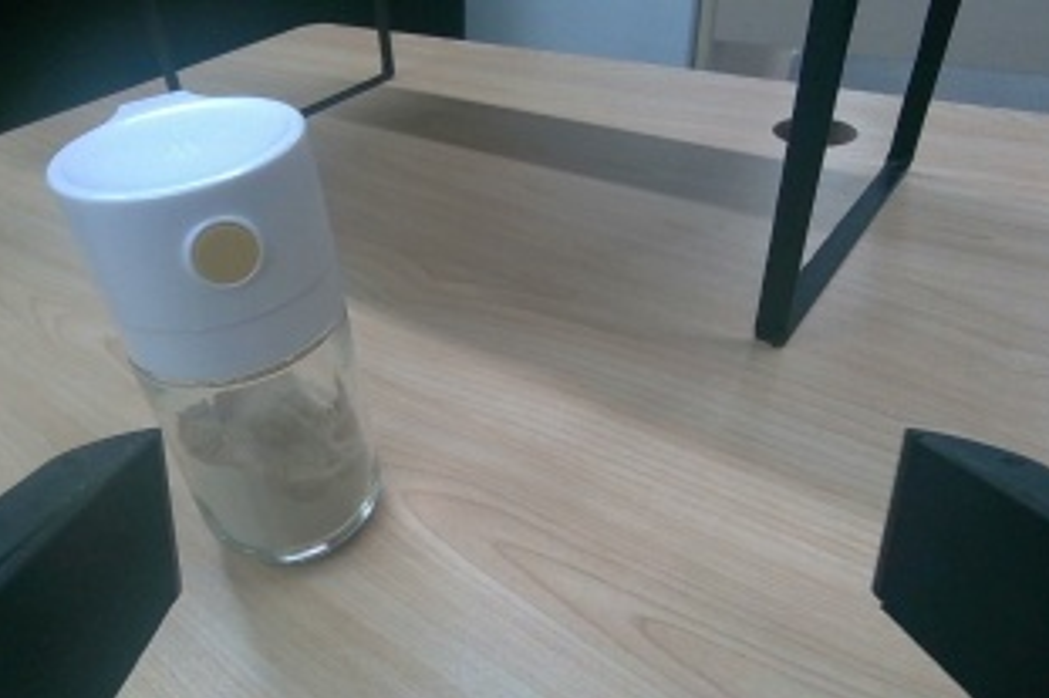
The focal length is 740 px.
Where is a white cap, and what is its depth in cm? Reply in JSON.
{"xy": [234, 332], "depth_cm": 20.1}
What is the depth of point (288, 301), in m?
0.204
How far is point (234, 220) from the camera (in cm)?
18.3
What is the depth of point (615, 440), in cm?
31.3
